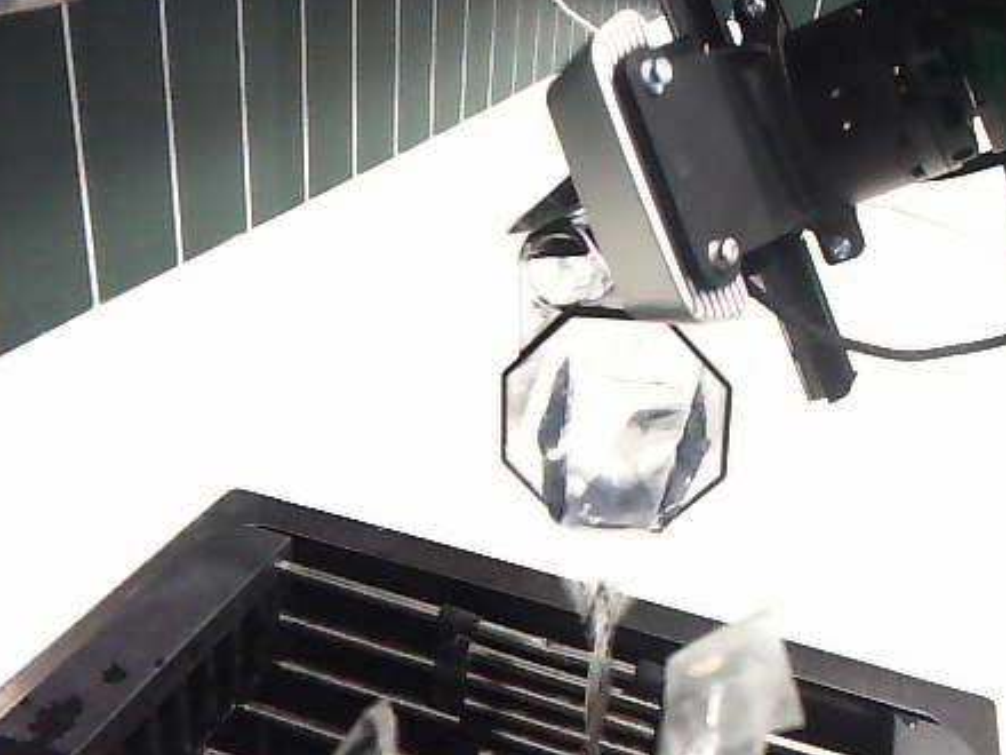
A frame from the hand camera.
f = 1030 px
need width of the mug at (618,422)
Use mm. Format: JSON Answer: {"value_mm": 74}
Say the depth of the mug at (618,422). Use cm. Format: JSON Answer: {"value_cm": 34.1}
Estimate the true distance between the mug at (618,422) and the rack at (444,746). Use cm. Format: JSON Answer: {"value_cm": 24.3}
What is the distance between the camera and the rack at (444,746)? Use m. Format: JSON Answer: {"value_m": 0.499}
